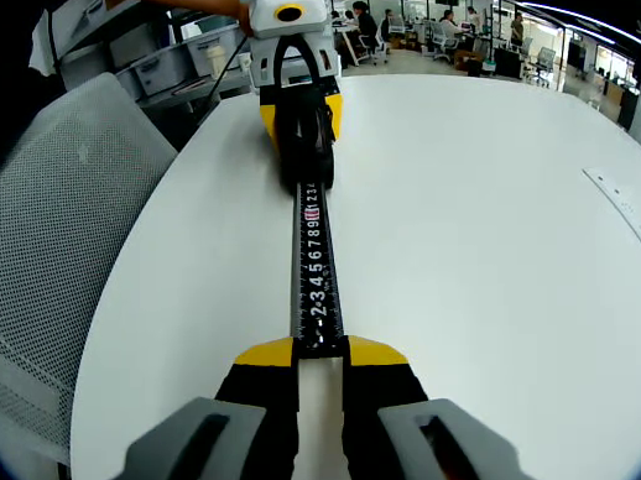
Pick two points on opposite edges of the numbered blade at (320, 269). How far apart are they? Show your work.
Physical span ~ 2.4 cm
Opposite edges: (295, 271), (334, 268)
Span in the image = sqrt((334 - 295)**2 + (271 - 268)**2) = 39 px
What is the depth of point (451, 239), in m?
0.179
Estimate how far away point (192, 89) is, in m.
0.925
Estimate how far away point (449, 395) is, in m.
0.102
